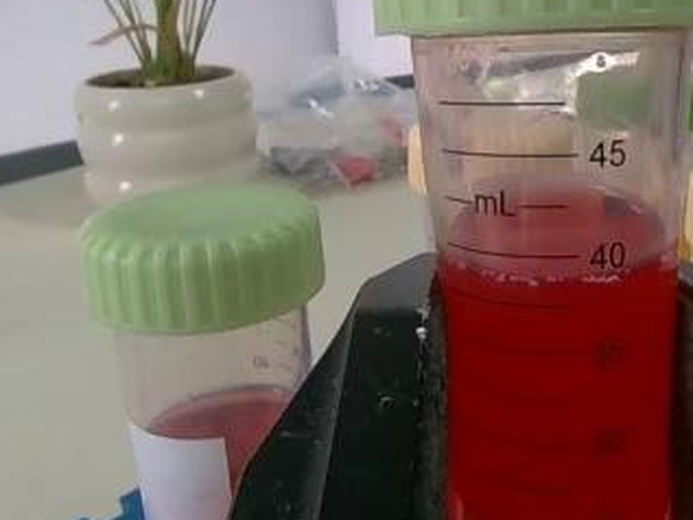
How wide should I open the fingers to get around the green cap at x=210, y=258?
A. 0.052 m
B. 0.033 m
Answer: B
